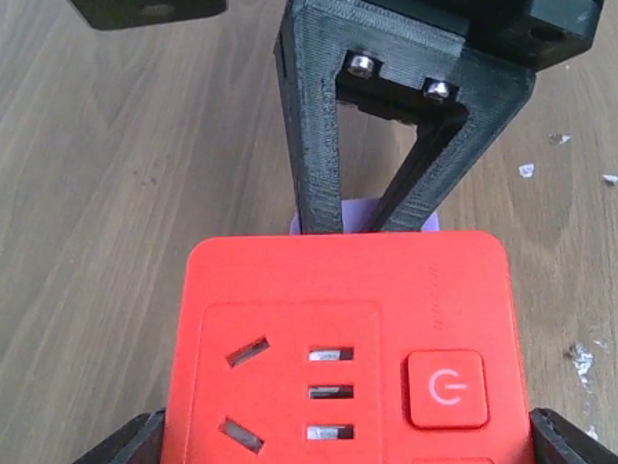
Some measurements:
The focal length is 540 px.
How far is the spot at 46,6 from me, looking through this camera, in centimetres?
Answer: 33.0 centimetres
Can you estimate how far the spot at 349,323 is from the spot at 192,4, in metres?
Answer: 0.110 metres
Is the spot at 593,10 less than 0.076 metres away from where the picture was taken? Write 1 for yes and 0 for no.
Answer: 0
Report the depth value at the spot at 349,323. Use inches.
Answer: 3.6 inches
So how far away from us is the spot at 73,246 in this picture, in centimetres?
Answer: 23.2 centimetres
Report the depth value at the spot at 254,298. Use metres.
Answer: 0.095 metres
